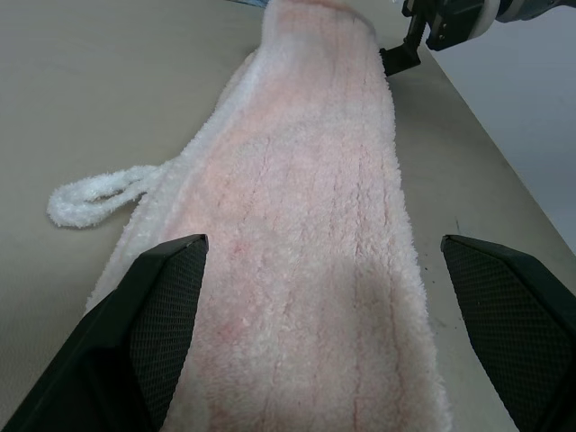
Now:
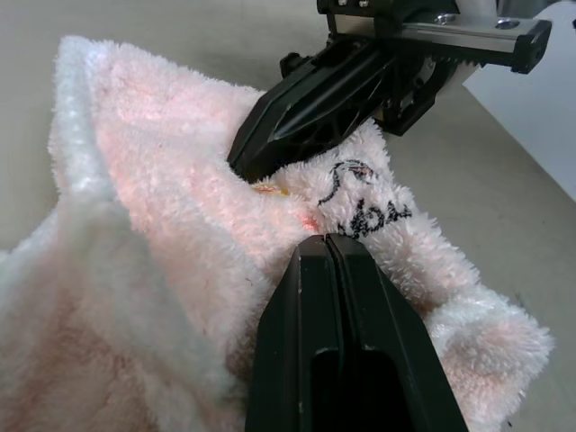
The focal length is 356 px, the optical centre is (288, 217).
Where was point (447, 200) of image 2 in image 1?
[420, 173]
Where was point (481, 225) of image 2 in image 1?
[439, 190]
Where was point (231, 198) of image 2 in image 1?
[280, 138]
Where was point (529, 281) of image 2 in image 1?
[462, 223]
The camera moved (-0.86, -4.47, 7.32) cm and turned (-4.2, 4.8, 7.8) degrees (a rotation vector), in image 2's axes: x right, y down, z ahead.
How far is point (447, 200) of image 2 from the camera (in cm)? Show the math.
Same point in image 1: (420, 173)
Lens distortion: small
Corrected for the turn = (420, 173) rotated by (4.2, -4.8, -7.8) degrees = (380, 132)
Shift in y = 132 - 200 = -68 px
Pixels from centre = 132 - 217 = -85 px
Depth = (focal length · move down - pixels from centre · move ahead) / shift = (356 · (-4.47) - (-85) · 7.32) / (-68) = (-1591.32 - (-622.2)) / (-68) = -969.12 / (-68) = 14.3 cm
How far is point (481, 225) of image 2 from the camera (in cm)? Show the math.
Same point in image 1: (439, 190)
Lens distortion: small
Corrected for the turn = (439, 190) rotated by (4.2, -4.8, -7.8) degrees = (400, 147)
Shift in x = 400 - 481 = -81 px
Pixels from centre = 400 - 288 = 112 px
Depth = (focal length · move right - pixels from centre · move ahead) / shift = (356 · (-0.86) - 112 · 7.32) / (-81) = (-306.16 - 819.84) / (-81) = -1126 / (-81) = 13.9 cm
